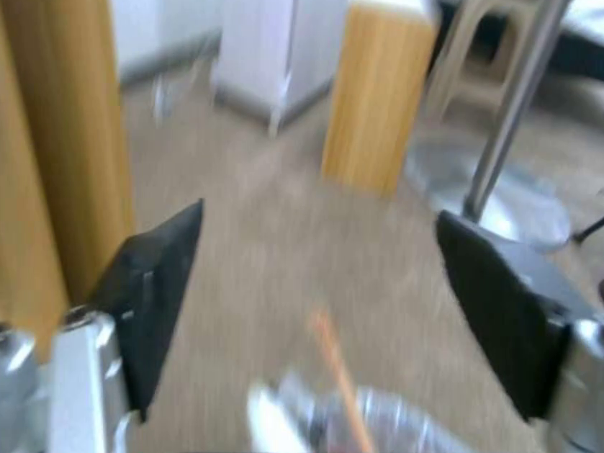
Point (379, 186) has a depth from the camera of 43.5 in.
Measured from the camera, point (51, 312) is 21.4 in away.
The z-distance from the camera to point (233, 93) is 51.7 in.
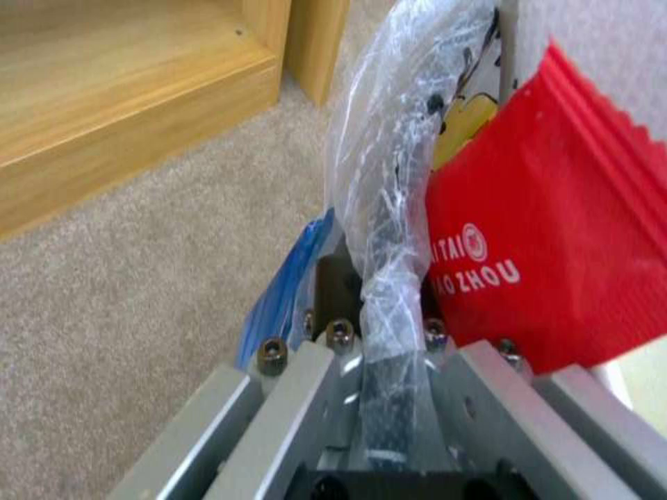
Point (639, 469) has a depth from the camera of 2.4 in.
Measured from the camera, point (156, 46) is 21.5 in away.
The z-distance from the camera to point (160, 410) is 16.1 in.
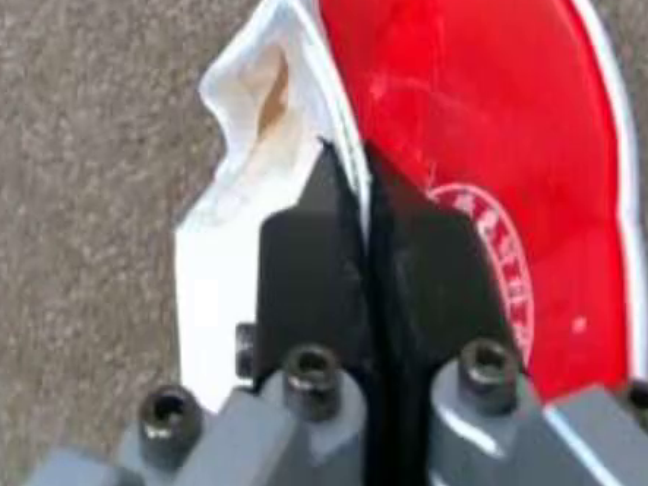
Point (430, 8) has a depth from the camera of 6.1 in.
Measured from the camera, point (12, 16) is 10.1 in away.
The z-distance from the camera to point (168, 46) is 9.6 in.
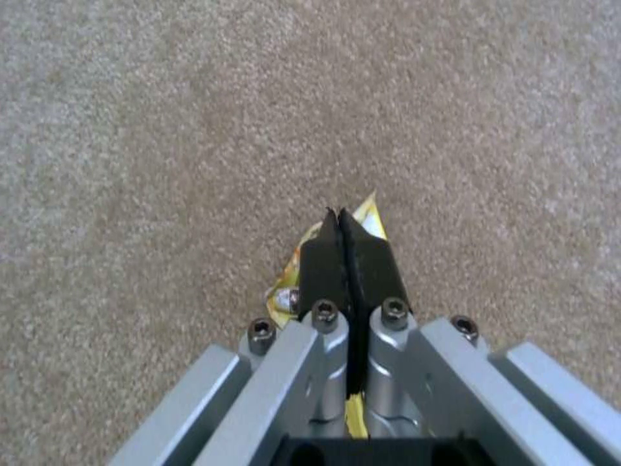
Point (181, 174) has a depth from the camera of 8.4 in.
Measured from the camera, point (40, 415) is 7.0 in away.
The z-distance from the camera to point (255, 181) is 8.4 in.
